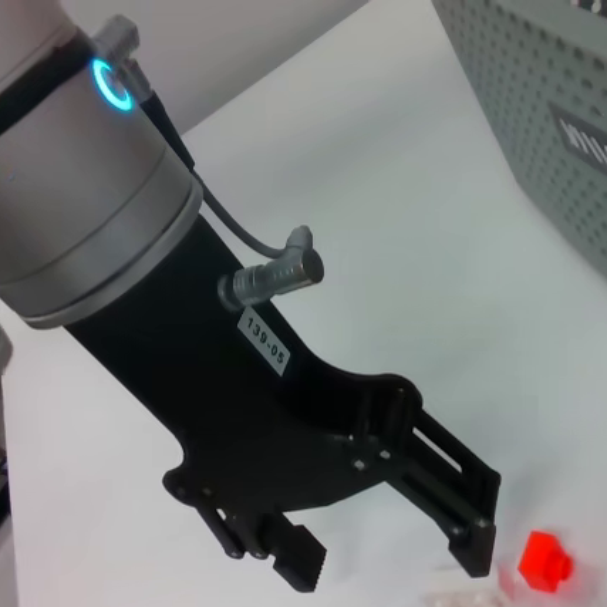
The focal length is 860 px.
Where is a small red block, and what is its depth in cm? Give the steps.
Pixel: (545, 565)
Opposite edges: (537, 589), (556, 538)
Span in pixels = √((556 - 537)² + (589 - 538)²) = 54 px
Actual span ≈ 1.9 cm
Distance = focal length · actual span / span in pixels = 860 · 1.9 / 54 = 30.3 cm
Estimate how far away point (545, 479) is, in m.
0.335
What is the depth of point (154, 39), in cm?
68.0
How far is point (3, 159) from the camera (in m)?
0.189
